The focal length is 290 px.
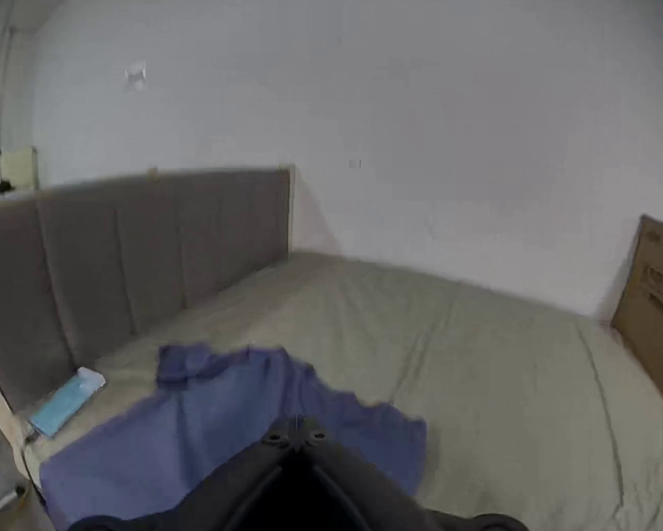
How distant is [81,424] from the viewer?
0.927ft

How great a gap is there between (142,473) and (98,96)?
233.1cm

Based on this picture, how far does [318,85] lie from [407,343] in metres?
1.024

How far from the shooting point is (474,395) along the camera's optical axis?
0.475 metres

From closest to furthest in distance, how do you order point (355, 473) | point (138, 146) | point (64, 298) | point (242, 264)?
point (355, 473) < point (64, 298) < point (242, 264) < point (138, 146)

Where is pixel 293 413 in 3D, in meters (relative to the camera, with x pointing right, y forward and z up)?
(-0.055, 0.403, -0.225)

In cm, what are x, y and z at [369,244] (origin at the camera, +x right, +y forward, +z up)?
(15.4, 118.7, 8.7)

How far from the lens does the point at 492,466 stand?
1.061 feet

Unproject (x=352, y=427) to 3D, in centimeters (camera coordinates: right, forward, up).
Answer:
(3.7, 38.8, -23.8)

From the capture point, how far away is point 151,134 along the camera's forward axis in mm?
1349

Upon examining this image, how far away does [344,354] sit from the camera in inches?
22.29

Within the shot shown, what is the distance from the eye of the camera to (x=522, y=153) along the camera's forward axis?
89.2 cm

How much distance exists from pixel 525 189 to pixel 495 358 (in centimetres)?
68.5

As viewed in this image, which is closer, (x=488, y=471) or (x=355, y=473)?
(x=355, y=473)

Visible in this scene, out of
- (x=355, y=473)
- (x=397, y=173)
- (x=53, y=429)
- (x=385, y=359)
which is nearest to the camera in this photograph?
(x=355, y=473)

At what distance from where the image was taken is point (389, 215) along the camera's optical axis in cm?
113.0

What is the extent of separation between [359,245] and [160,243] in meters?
0.801

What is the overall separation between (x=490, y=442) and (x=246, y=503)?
47.2 cm

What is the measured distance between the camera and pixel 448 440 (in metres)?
0.374

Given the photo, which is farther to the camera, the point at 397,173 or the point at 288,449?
the point at 397,173

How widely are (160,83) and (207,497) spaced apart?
72.21 inches

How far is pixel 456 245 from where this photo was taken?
107.3cm
